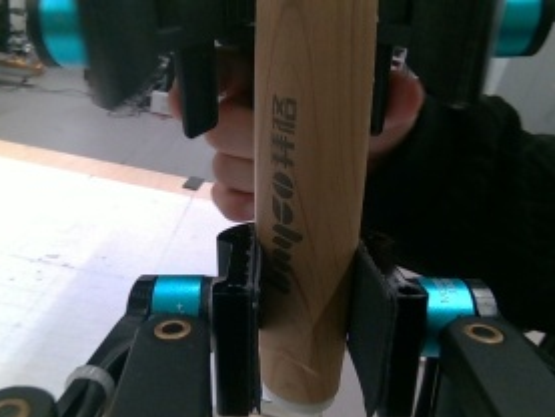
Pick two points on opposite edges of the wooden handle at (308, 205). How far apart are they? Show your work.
True size ~ 2.0 cm
Opposite edges: (257, 205), (359, 205)
Size in the image = 359 - 257 = 102 px
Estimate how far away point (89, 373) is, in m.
0.07
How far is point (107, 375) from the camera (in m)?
0.07
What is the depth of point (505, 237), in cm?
25.5
